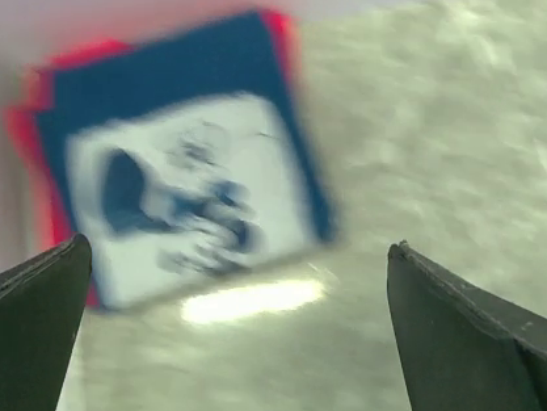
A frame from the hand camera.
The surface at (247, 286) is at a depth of 47 centimetres.
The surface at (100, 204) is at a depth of 44 centimetres.
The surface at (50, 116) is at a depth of 47 centimetres.
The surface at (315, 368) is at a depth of 45 centimetres.
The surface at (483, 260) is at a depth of 46 centimetres.
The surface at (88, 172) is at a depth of 45 centimetres.
